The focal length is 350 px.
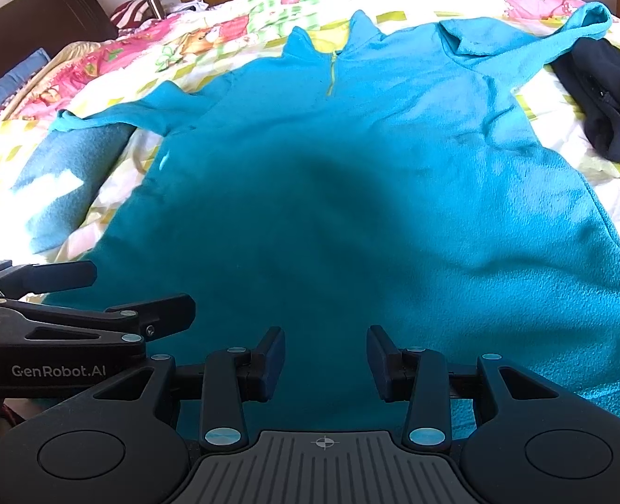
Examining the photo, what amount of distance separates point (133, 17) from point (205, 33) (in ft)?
3.587

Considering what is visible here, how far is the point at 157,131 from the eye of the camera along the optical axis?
1.397ft

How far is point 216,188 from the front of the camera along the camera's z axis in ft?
1.074

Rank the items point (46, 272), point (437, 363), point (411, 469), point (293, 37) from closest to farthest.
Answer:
point (411, 469) < point (437, 363) < point (46, 272) < point (293, 37)

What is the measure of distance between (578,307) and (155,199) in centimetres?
36.1

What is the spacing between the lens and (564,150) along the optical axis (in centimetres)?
25.2

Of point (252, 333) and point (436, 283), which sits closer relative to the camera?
point (436, 283)

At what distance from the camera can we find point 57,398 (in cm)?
7.9

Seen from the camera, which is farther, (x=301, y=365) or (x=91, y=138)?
(x=91, y=138)

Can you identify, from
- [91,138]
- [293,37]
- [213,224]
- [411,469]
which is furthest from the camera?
[293,37]

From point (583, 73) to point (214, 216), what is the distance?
418mm

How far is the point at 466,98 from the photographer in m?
0.320

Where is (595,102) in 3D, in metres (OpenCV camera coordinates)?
(0.285, -0.152, 0.238)

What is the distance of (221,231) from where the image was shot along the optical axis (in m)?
0.288

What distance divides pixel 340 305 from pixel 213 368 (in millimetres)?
140

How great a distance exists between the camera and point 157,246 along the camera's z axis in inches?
11.45

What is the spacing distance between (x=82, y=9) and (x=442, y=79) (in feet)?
5.512

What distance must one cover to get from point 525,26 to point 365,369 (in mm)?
612

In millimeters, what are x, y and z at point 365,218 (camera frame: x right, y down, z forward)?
(40, -24, 253)

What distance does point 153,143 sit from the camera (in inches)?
17.74

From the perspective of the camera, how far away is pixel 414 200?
0.247 m

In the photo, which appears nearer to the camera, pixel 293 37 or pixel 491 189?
pixel 491 189

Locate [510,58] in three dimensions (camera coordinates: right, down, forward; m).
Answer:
(0.224, -0.221, 0.302)
